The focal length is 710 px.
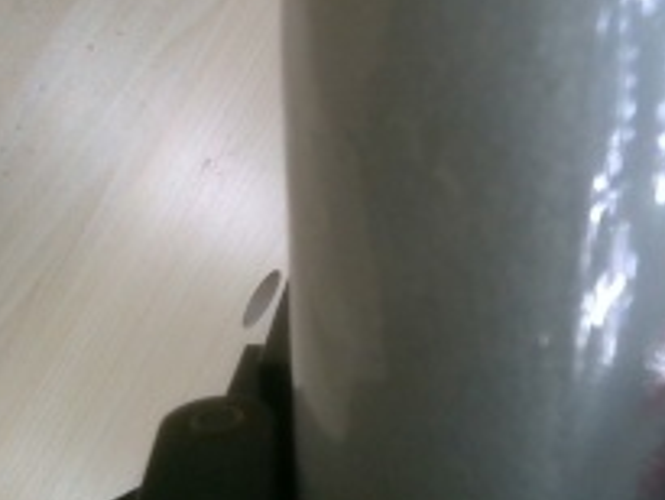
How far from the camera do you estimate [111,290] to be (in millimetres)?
349

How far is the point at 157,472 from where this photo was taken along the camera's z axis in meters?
0.070

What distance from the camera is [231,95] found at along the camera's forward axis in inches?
14.23

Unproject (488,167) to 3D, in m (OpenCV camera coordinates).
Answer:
(0.012, -0.007, 0.056)

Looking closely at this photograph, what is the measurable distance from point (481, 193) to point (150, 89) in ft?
0.858

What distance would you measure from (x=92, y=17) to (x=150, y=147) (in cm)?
8.0

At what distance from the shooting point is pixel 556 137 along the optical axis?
0.055 metres

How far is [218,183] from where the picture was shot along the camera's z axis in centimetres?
39.9

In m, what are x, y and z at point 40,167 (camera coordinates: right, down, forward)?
(-0.102, -0.029, 0.258)

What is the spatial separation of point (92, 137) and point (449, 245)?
0.245 metres

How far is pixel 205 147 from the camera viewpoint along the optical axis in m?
0.364

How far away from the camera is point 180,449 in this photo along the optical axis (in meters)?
0.073

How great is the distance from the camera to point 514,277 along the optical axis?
5.7 centimetres

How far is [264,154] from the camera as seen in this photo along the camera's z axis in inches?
17.02

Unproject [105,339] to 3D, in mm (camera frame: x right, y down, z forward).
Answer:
(-115, 46, 368)
